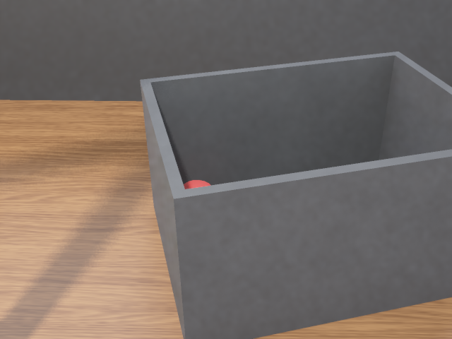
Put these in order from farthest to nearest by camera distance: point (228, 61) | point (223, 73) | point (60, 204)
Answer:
point (228, 61), point (60, 204), point (223, 73)

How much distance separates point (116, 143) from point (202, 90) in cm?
33.7

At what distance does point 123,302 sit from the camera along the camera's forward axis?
70.6 cm

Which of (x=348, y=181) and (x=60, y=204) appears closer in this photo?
(x=348, y=181)

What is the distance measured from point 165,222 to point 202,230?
0.13 meters

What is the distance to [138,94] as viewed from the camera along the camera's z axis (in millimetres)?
1378

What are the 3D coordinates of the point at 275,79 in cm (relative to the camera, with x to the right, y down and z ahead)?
(7.2, -13.3, 80.1)

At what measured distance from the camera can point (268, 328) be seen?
0.65 meters

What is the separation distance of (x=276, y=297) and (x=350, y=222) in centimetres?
12.3

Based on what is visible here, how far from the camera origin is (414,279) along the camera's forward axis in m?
0.67

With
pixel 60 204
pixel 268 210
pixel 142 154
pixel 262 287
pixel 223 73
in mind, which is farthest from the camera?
pixel 142 154

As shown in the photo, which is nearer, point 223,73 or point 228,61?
point 223,73

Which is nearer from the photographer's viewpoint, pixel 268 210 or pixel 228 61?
pixel 268 210

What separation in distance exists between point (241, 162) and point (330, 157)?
0.15 metres

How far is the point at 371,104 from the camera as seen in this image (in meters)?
0.87

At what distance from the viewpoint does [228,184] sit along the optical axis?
538 mm

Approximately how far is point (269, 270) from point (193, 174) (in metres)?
0.29

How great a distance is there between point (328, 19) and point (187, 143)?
60.2 centimetres

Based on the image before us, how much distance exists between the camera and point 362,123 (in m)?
0.88

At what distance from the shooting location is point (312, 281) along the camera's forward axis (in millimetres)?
624

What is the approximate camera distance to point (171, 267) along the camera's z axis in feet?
2.21

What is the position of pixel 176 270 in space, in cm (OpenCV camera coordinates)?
(-5.6, 11.4, 61.3)

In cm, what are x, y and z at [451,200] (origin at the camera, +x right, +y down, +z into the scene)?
(25.3, 3.4, 61.0)
